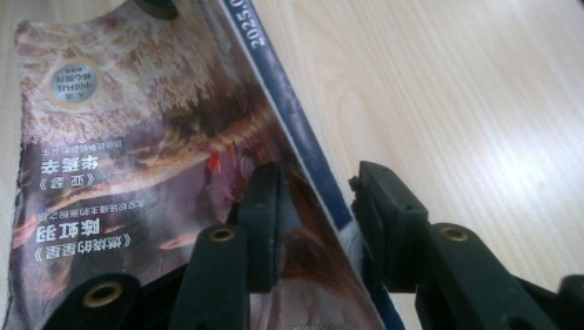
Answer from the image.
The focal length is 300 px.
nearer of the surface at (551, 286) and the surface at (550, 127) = surface at (551, 286)
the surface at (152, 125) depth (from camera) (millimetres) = 175
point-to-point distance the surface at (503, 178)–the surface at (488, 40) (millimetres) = 143
